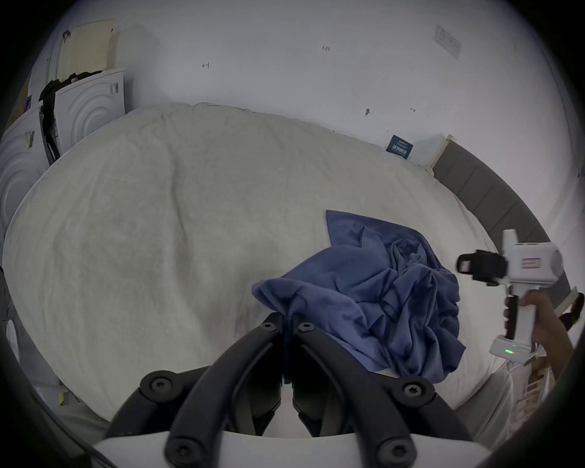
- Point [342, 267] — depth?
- 23.1cm
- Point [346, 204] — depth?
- 35.2cm
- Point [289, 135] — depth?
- 57.7cm
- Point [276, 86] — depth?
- 76.0cm
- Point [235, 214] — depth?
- 25.8cm
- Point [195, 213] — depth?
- 23.9cm
